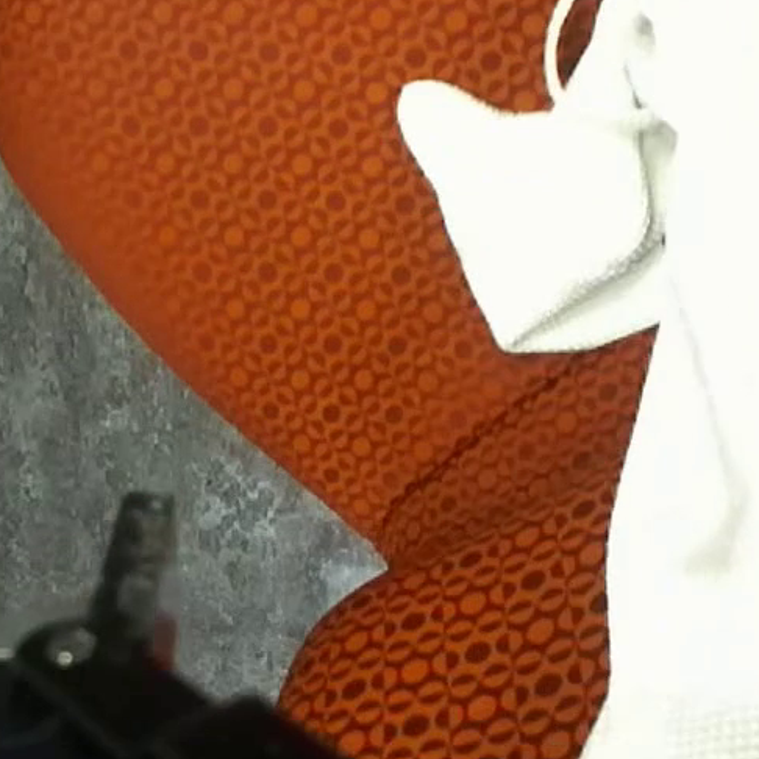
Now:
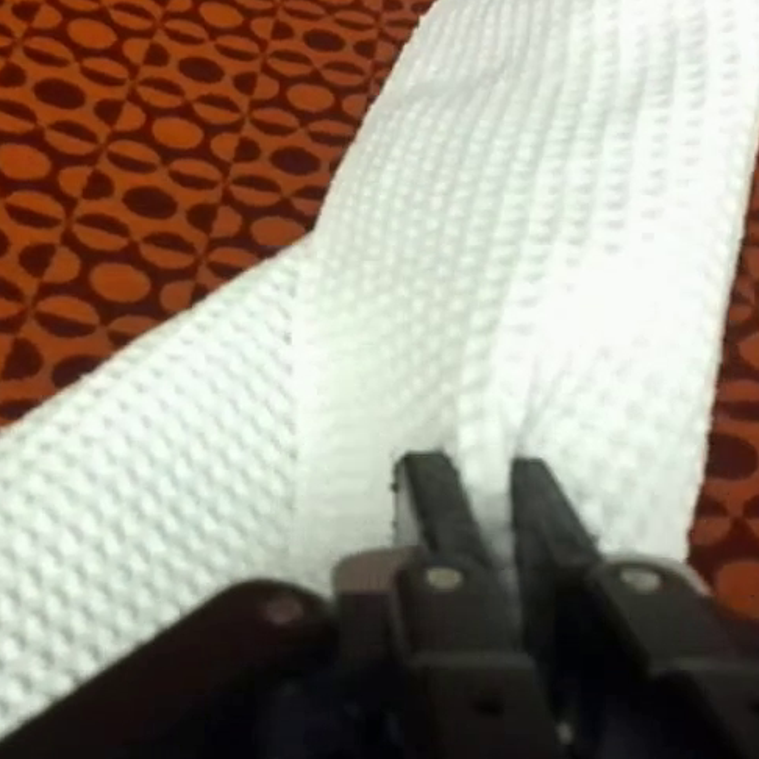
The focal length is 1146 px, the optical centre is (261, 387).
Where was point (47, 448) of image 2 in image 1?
out of view
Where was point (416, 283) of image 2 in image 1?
hidden
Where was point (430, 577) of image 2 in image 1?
on the gripper
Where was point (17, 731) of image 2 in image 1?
on the gripper
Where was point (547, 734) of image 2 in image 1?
on the gripper
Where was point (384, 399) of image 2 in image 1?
out of view
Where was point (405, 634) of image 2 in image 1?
on the gripper
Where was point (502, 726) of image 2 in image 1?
on the gripper
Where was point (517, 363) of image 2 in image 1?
out of view
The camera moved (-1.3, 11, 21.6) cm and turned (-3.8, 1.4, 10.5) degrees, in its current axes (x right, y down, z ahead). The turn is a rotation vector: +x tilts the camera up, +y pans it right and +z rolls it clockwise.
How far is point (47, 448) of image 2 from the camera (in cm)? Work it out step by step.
Match in image 1: out of view, so can't triangulate
Depth ≈ 18.3 cm
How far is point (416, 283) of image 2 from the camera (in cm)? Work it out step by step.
Match in image 1: hidden, so can't triangulate
Depth ≈ 20.0 cm
